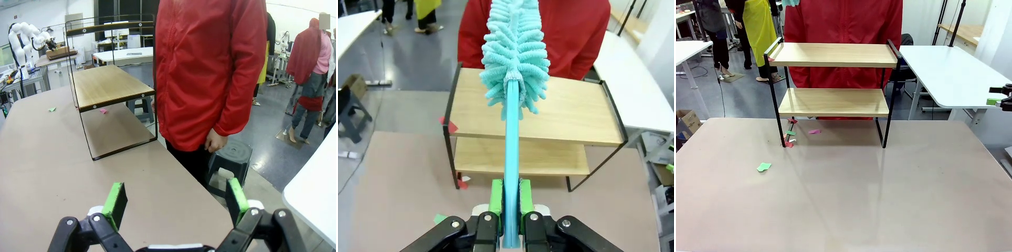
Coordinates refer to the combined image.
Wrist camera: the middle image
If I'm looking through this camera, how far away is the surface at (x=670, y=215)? 1498 millimeters
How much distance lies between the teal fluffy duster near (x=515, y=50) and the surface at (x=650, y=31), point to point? 1960 millimeters
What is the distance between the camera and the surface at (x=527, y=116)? 443 millimeters
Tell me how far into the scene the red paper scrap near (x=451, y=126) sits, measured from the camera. 401 millimeters
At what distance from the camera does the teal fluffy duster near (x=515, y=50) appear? 168 millimeters
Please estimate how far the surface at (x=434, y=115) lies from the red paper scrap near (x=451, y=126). 1627 millimeters
